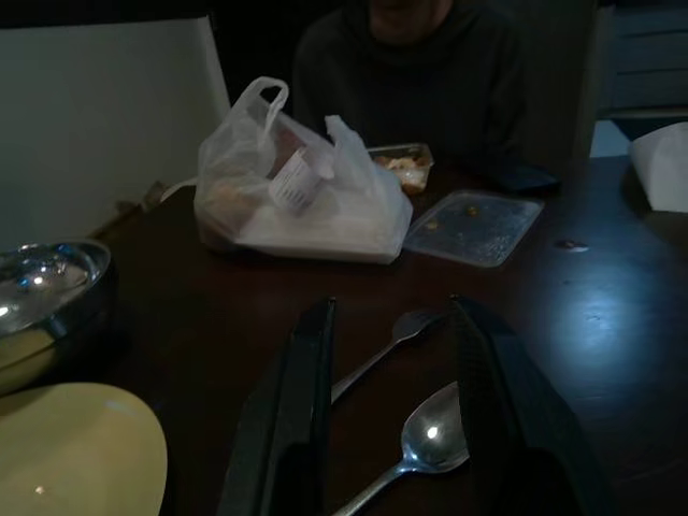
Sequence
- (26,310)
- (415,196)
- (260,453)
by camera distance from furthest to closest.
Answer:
(415,196)
(26,310)
(260,453)

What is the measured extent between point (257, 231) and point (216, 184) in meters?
0.080

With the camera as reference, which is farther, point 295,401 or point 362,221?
point 362,221

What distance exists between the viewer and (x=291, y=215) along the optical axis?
0.428 m

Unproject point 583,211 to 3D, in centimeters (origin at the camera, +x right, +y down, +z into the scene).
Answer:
(25.7, -4.6, 47.2)

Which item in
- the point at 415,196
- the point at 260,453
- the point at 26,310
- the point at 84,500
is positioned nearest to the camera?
the point at 260,453

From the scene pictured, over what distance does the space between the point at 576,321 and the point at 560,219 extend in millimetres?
175

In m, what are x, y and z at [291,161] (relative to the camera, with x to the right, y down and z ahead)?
(-0.052, -0.088, 0.415)

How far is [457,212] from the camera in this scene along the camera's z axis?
505mm

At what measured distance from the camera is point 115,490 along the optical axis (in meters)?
0.239

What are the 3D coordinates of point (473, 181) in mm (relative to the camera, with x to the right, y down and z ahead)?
(171, -98, 587)

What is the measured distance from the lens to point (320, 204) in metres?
0.427

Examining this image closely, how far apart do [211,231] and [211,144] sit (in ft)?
0.361

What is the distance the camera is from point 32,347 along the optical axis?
0.295m

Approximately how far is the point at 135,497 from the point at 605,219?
46.9cm

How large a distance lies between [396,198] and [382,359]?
180mm

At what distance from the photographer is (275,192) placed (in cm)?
42.3

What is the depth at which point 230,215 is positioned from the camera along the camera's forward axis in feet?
1.488

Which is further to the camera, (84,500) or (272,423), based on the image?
(84,500)

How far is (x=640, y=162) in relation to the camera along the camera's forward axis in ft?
1.637

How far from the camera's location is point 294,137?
513mm

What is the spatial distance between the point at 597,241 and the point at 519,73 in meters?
0.422
